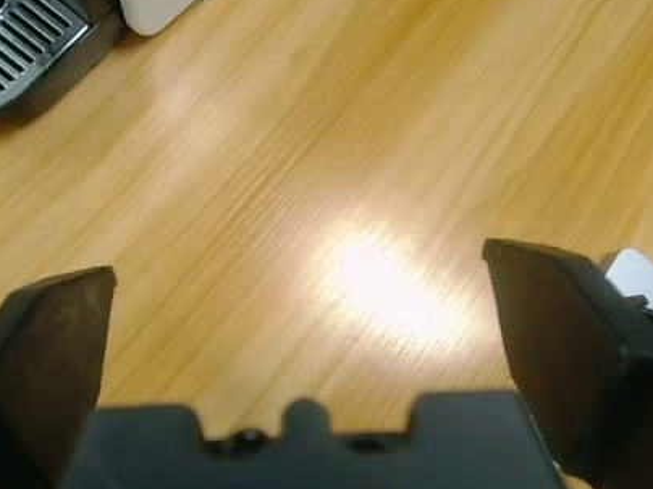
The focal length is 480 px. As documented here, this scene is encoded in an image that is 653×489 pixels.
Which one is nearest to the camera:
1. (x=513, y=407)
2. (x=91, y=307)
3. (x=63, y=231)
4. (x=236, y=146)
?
(x=513, y=407)

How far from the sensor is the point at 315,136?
0.268 m

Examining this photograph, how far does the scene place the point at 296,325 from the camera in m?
0.241

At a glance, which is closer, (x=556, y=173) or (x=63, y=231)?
(x=63, y=231)

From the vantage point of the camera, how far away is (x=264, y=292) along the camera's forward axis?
241mm

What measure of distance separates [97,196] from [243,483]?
218 mm

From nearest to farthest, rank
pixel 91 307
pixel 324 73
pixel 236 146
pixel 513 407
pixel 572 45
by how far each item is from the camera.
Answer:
pixel 513 407 → pixel 91 307 → pixel 236 146 → pixel 324 73 → pixel 572 45

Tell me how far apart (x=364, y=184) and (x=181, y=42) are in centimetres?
12.2

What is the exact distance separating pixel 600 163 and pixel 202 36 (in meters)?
0.242

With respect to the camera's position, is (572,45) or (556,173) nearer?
(556,173)

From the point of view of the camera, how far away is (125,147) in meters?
0.242

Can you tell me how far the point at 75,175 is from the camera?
0.763 ft

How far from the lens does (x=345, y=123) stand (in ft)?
0.900

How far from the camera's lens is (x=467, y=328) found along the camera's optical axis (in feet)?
0.862

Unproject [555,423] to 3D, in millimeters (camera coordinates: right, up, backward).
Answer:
(43, -34, -90)

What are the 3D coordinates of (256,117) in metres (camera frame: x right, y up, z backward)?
(-0.038, 0.067, -0.263)

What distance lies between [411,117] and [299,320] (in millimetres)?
133

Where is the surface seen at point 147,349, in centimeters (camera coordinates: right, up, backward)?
(-8.6, -5.0, -22.1)

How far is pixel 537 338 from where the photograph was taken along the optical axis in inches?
3.94

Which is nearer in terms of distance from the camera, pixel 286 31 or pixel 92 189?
pixel 92 189

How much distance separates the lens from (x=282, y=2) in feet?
0.927

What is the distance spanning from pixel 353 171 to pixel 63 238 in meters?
0.151

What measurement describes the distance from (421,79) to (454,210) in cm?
7.8
